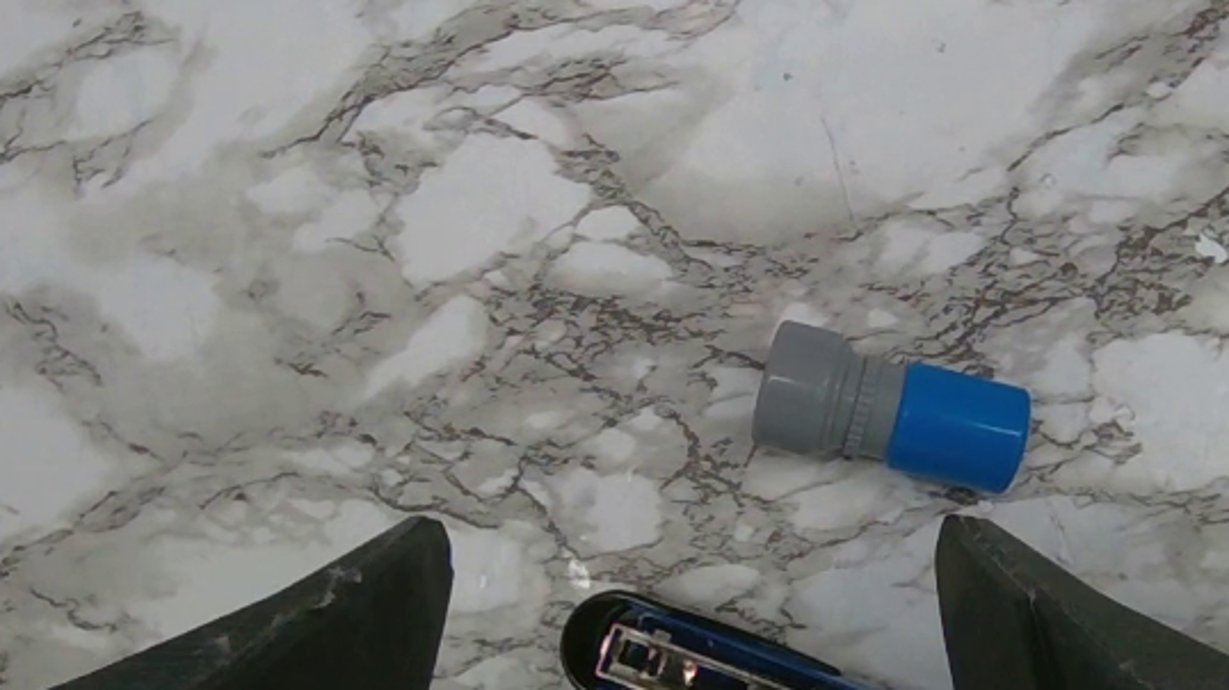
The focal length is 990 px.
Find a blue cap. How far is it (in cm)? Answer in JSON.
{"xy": [960, 435], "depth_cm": 23.8}
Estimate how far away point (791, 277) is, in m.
0.27
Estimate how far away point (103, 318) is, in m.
0.29
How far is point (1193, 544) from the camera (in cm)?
25.0
